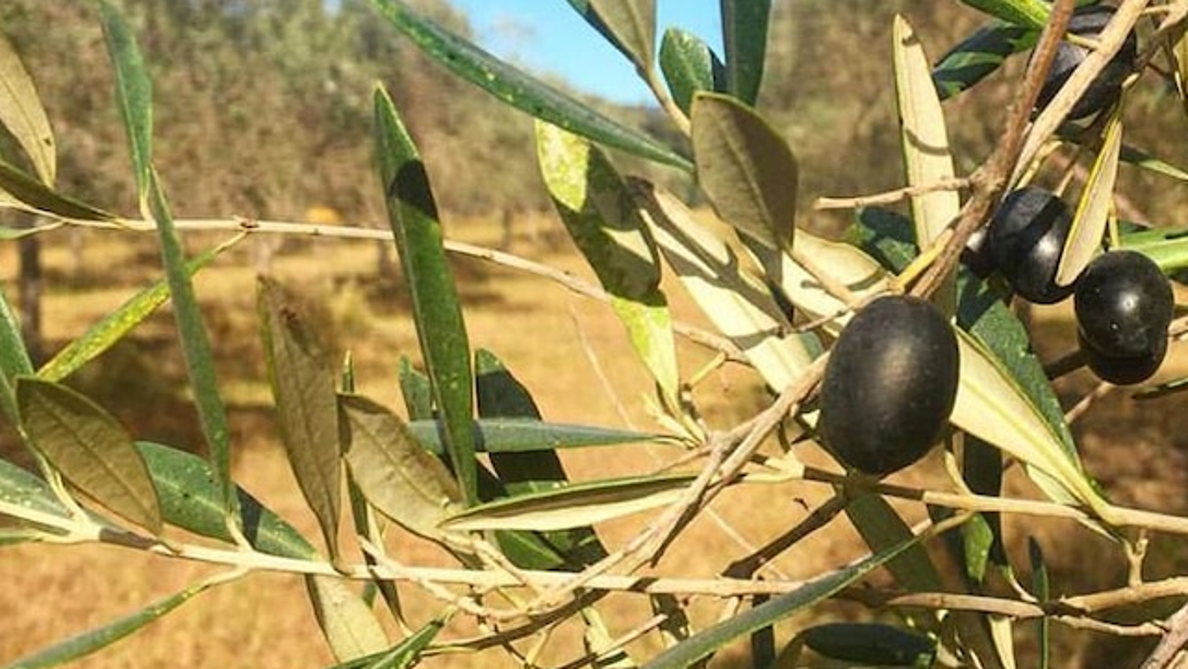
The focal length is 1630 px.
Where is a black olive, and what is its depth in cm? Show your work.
Location: (888, 384)
Edge pixels: (859, 469), (920, 299)
Apparent size = √((920 − 859)² + (469 − 299)²) = 181 px
Actual size ≈ 2.1 cm
Distance from the camera = focal length × actual size / apparent size = 1630 × 2.1 / 181 = 18.9 cm
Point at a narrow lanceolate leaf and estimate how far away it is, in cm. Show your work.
Location: (429, 288)
Edge pixels: (380, 88), (473, 499)
Apparent size = √((473 − 380)² + (499 − 88)²) = 421 px
Actual size ≈ 5.8 cm
Distance from the camera = focal length × actual size / apparent size = 1630 × 5.8 / 421 = 22.5 cm
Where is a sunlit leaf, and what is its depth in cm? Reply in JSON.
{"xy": [514, 84], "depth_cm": 20.9}
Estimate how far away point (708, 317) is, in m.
0.236
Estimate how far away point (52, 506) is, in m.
0.235
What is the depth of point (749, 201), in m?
0.196
